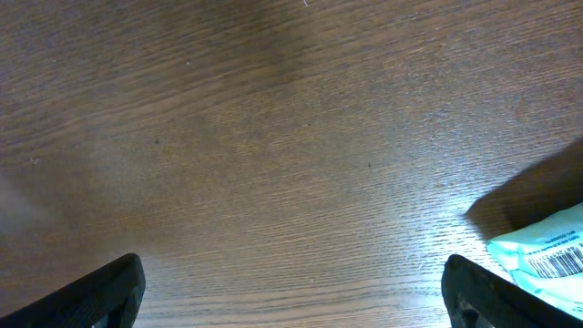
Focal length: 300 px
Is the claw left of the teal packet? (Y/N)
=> Y
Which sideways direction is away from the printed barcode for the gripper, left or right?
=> left
